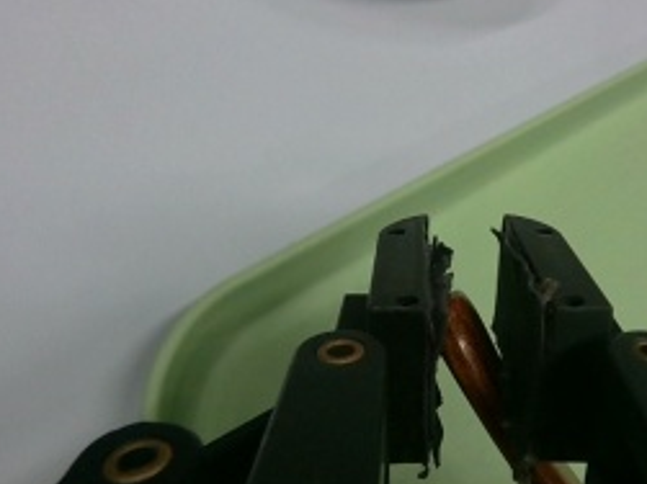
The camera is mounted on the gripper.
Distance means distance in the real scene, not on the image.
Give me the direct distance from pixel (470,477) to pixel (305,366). It comes to 7.1 centimeters.
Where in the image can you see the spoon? (473,364)
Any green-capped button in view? No.
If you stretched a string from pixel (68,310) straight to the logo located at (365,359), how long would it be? This image doesn't seem to have a logo in it.
